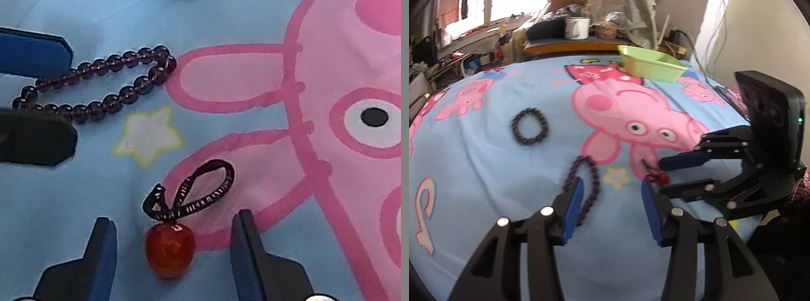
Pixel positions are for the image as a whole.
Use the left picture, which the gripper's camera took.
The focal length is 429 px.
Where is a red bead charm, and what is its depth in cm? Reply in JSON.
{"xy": [169, 252], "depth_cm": 11.8}
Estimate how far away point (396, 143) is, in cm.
13.4
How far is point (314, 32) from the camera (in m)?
0.182
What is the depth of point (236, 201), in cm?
13.3
